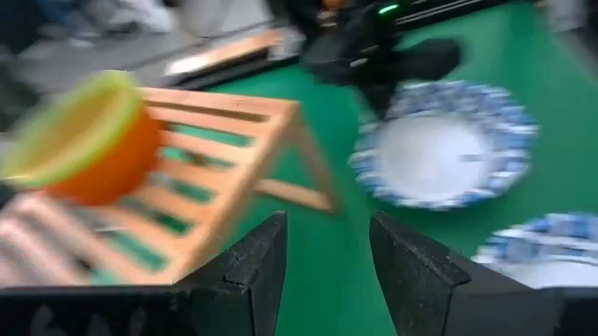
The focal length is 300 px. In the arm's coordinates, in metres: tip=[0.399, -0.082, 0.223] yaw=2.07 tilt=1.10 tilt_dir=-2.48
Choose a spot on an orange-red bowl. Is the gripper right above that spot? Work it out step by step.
Orange-red bowl: pixel (113, 168)
Spot straight below the gripper: below the picture
Gap right in the picture ~ -0.172 m
Gap up in the picture ~ 0.097 m
Picture right, in the arm's axes = (cos(yaw), sin(yaw)) = (cos(2.07), sin(2.07)) = (-0.479, 0.878)
Picture up, in the arm's axes = (-sin(yaw), cos(yaw)) = (-0.878, -0.479)
Move = gap right * picture right + gap up * picture up = -0.172 * (-0.479, 0.878) + 0.097 * (-0.878, -0.479) = (-0.003, -0.197) m
Target = tip + move = (0.399, -0.082) + (-0.003, -0.197) = (0.396, -0.279) m
Length of the move = sqrt((-0.003)**2 + (-0.197)**2) = 0.197 m
Lined up (within 0.02 m)? 0.197 >= 0.02, so no
